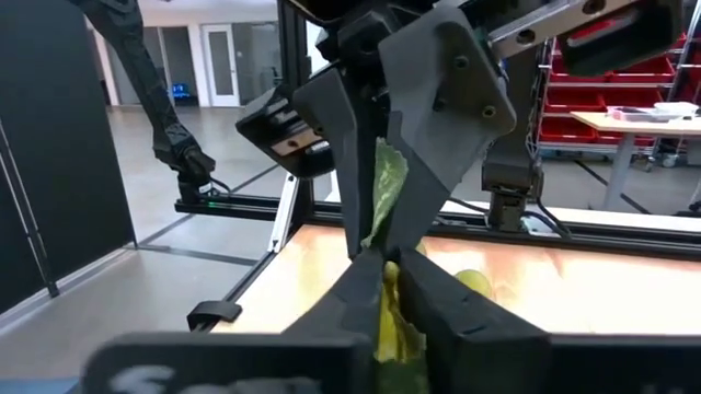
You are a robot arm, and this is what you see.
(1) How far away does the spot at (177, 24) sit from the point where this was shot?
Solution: Roughly 478.3 cm.
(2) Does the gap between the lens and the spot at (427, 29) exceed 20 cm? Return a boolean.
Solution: False
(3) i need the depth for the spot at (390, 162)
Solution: 11.6 cm, roughly.
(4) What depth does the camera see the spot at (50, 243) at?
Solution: About 178.5 cm.
